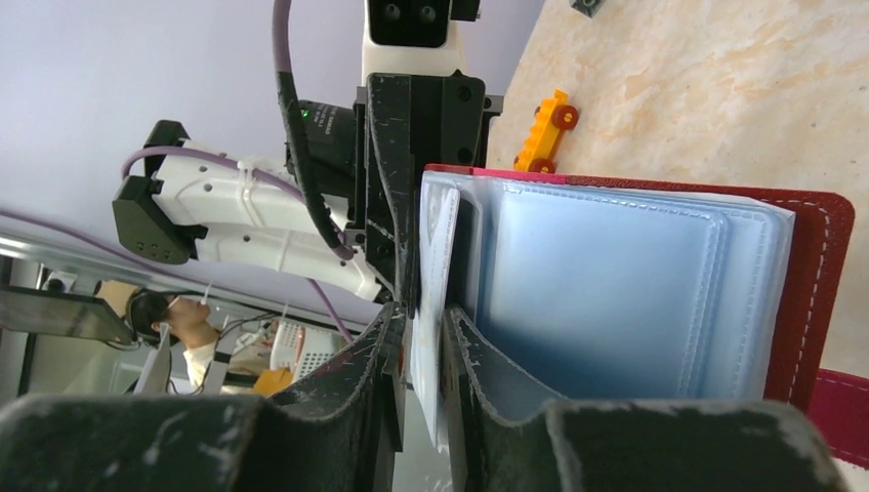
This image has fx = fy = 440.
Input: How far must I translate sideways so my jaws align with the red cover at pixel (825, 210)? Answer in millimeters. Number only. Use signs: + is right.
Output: 88
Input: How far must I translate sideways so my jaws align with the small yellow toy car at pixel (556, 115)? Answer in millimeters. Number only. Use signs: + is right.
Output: 143
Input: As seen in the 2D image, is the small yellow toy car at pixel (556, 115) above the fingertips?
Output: yes
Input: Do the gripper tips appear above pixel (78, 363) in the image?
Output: yes
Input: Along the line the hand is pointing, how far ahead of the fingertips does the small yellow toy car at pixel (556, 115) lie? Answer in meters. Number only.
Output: 0.357
